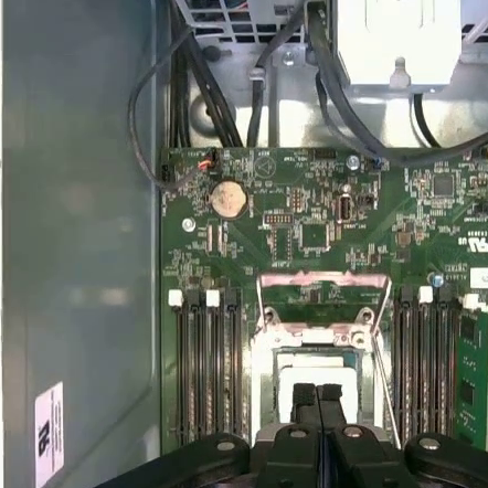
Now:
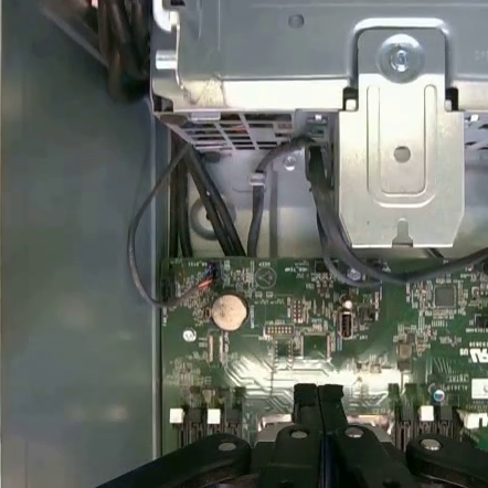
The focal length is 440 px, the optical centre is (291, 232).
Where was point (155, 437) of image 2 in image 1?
[154, 324]
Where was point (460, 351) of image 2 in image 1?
[459, 240]
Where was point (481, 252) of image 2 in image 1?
[480, 137]
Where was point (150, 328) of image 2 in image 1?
[150, 213]
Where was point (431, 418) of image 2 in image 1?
[430, 300]
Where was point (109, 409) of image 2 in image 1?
[109, 262]
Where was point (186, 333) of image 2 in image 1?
[185, 223]
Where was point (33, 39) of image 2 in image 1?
out of view
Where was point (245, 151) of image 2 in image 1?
[245, 46]
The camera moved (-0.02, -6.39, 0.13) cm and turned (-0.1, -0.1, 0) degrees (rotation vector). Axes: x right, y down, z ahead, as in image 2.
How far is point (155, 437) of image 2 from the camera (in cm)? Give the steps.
In image 1: (154, 324)
Lens distortion: small
Without the rotation = (154, 324) rotated by (0.1, 0.1, 0) degrees = (155, 323)
Shift in y = 323 - 437 = -114 px
Pixels from centre = 323 - 232 = 91 px
Depth = (focal length · move down - pixels from centre · move ahead) / shift = (440 · (-6.39) - 91 · 0.13) / (-114) = (-2811.6 - 11.83) / (-114) = -2823.43 / (-114) = 24.8 cm
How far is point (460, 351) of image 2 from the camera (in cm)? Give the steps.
In image 1: (459, 240)
Lens distortion: small
Without the rotation = (459, 240) rotated by (0.1, 0.1, 0) degrees = (460, 239)
Shift in y = 239 - 351 = -112 px
Pixels from centre = 239 - 232 = 7 px
Depth = (focal length · move down - pixels from centre · move ahead) / shift = (440 · (-6.39) - 7 · 0.13) / (-112) = (-2811.6 - 0.91) / (-112) = -2812.51 / (-112) = 25.1 cm
